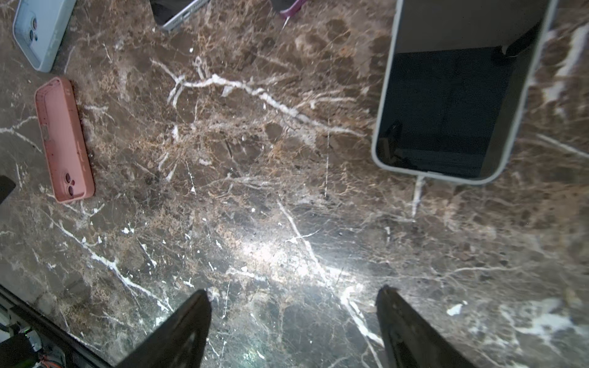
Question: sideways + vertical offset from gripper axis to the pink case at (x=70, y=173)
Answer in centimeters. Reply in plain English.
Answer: The in-plane displacement from the gripper axis to the pink case at (x=70, y=173) amounts to 31.2 centimetres left and 3.1 centimetres down.

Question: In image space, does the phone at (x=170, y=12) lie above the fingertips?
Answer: Yes.

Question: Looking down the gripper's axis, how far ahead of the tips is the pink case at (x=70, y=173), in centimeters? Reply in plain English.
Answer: About 20.6 centimetres, forward only.

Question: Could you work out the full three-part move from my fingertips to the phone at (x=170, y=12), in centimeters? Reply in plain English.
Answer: Move the gripper 11.3 centimetres left, 13.4 centimetres up and 17.7 centimetres forward.

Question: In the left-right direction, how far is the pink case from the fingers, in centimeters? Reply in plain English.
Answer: It comes to 31.2 centimetres left.

